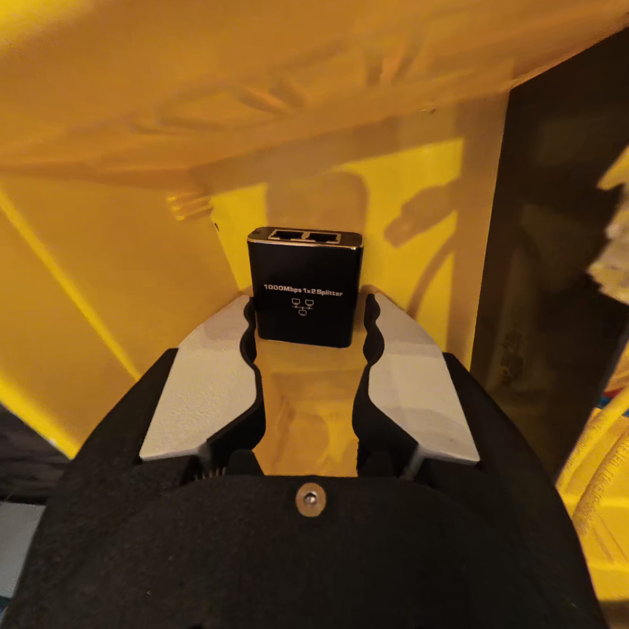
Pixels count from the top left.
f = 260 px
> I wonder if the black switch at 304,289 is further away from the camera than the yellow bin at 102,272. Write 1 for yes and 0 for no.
1
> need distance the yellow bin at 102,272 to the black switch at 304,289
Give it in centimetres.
7.5 cm
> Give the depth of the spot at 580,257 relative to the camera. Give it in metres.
0.068 m
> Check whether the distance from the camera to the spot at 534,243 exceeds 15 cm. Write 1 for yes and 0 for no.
0
